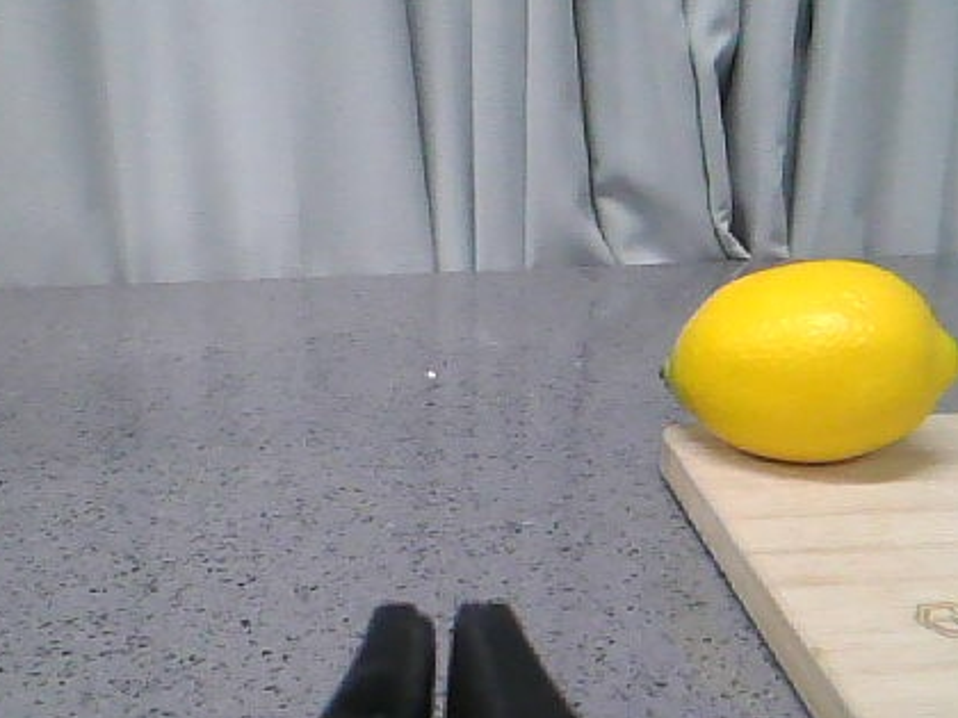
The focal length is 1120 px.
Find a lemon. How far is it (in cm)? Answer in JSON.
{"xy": [813, 363], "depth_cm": 34.5}
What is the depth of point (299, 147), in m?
0.69
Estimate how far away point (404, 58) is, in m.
0.69
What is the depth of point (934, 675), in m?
0.26
